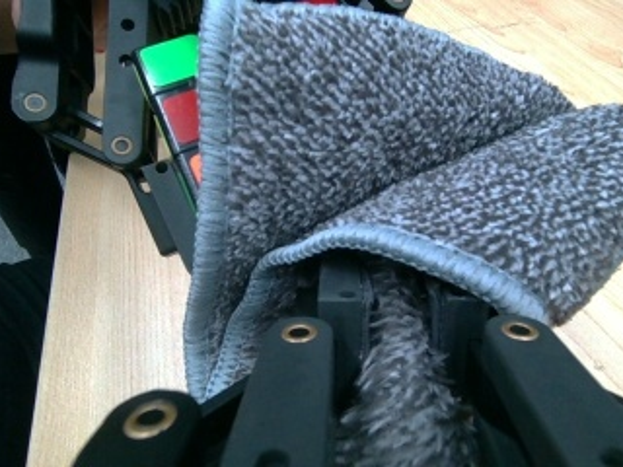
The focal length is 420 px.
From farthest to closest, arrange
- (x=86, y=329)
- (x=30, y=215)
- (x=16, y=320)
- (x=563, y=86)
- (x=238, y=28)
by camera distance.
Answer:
(x=30, y=215) > (x=563, y=86) > (x=16, y=320) > (x=86, y=329) > (x=238, y=28)

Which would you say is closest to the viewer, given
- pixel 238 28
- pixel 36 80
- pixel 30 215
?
pixel 238 28

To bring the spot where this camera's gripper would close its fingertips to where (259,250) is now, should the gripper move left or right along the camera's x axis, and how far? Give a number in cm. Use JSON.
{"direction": "left", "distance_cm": 2.9}

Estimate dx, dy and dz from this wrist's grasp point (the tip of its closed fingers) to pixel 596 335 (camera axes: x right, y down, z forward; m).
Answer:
(0.112, 0.041, 0.072)

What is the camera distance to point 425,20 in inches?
14.93

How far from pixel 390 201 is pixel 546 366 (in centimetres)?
4.1

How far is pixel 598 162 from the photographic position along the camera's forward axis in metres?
0.08

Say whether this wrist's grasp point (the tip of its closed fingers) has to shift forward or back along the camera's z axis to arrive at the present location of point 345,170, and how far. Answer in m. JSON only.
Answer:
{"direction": "back", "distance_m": 0.026}

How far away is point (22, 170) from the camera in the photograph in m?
0.39

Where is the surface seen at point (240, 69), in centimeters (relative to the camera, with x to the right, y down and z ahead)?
(-1.2, -2.8, 7.3)

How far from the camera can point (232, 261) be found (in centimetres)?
8.5

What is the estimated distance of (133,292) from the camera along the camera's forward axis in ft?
0.72

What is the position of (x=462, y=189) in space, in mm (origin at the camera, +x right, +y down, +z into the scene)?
(30, -9, 83)

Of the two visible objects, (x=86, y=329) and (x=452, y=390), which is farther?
(x=86, y=329)

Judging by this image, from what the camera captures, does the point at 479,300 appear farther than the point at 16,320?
No

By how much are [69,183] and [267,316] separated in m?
0.23

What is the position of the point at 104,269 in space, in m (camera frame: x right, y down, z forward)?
(-0.106, 0.019, 0.229)

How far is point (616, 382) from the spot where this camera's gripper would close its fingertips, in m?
0.14

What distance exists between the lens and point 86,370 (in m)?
0.20

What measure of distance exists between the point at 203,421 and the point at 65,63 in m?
0.10

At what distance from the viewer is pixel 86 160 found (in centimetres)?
28.5

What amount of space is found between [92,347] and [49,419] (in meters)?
0.03

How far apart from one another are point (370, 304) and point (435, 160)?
0.04 meters

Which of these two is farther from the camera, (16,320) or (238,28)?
(16,320)

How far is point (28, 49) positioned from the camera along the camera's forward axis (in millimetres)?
107

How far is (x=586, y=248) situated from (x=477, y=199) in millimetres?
23

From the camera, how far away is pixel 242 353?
94 millimetres
